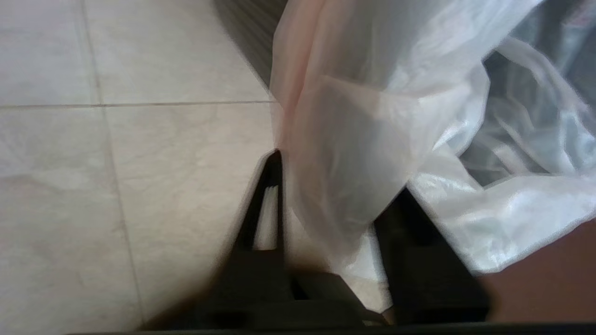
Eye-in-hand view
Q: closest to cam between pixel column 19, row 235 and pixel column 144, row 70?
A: pixel column 144, row 70
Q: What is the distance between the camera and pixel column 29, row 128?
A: 0.286m
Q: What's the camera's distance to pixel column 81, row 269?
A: 0.419m
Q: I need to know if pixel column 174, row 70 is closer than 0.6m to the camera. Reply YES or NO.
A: YES
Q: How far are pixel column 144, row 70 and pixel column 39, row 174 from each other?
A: 0.158m
